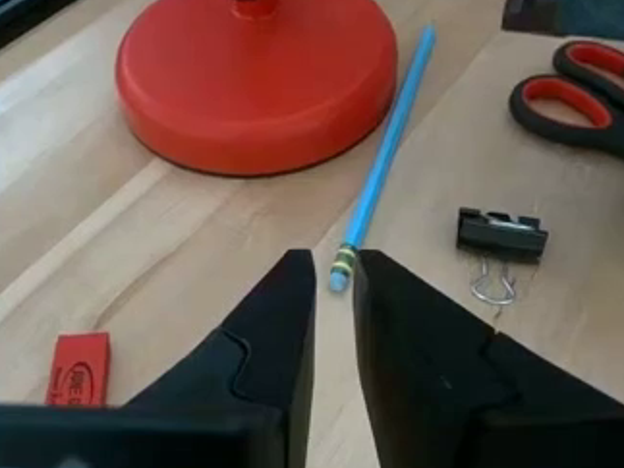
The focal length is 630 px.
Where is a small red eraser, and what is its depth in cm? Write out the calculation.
Position in the image: (80, 368)
Opposite edges: (50, 366), (108, 369)
Span in the image = √((108 - 50)² + (369 - 366)²) = 58 px
True span ≈ 2.1 cm
Depth = focal length · true span / span in the image = 630 · 2.1 / 58 = 22.8 cm
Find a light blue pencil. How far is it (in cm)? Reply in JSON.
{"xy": [385, 165], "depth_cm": 28.4}
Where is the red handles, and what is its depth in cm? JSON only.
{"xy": [594, 87], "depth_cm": 30.3}
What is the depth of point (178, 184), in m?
0.288
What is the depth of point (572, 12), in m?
0.193
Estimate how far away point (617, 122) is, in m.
0.285
